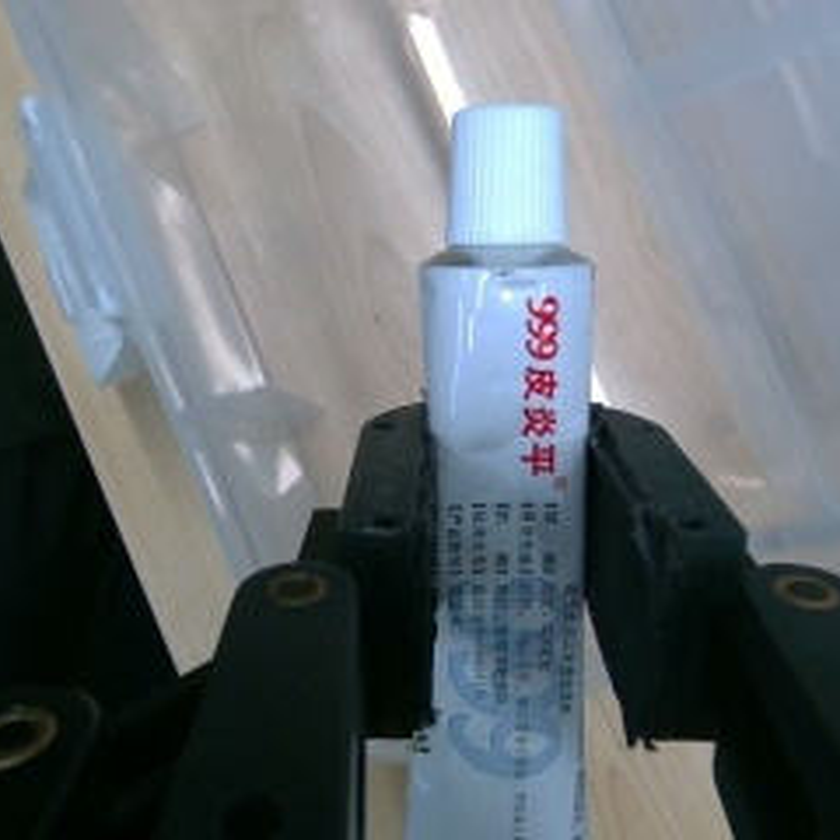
Prompt: How far apart, point to point, are the small white tube @ x=509, y=285 and the white cap @ x=502, y=134 in centimetres? A rough figure will do. Reply in plain English.
Response: Just about 2 centimetres.

